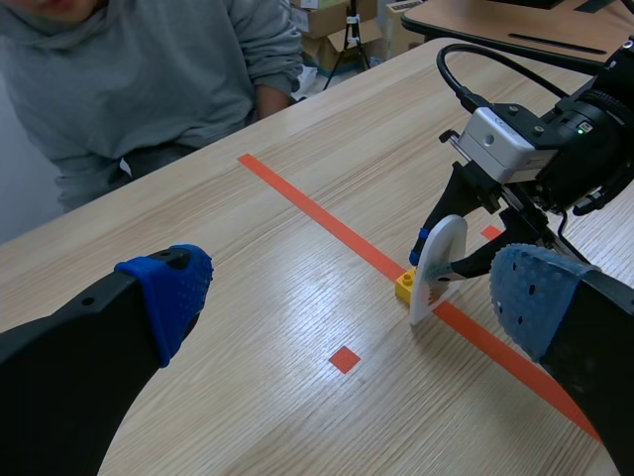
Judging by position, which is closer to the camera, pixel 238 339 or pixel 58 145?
pixel 238 339

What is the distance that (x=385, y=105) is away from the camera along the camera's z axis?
22.68 inches

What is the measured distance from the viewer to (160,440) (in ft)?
0.95

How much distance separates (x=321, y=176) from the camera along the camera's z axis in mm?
480

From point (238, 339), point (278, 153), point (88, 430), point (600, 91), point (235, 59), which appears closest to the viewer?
point (88, 430)

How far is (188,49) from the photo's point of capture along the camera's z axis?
613 mm

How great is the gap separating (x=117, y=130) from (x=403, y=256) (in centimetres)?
48.9

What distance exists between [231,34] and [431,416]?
63.9cm

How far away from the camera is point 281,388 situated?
0.31m

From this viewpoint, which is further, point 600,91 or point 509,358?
point 509,358

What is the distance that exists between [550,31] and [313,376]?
2.758 feet

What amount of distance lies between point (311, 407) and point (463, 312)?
0.15 metres

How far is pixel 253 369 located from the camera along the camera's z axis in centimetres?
32.2

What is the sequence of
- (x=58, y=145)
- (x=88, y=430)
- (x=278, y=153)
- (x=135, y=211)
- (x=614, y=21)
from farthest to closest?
(x=614, y=21)
(x=58, y=145)
(x=278, y=153)
(x=135, y=211)
(x=88, y=430)

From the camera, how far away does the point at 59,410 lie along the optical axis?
66 millimetres

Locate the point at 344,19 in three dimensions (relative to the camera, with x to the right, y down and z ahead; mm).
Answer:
(108, -1015, 1735)

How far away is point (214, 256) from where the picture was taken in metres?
0.41

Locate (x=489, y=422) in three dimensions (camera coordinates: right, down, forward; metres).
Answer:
(0.124, 0.130, 0.283)

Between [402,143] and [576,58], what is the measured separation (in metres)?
0.43

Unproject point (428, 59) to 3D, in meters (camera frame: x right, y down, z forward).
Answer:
(0.186, -0.320, 0.664)

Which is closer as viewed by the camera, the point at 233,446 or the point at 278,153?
the point at 233,446

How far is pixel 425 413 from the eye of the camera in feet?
0.95
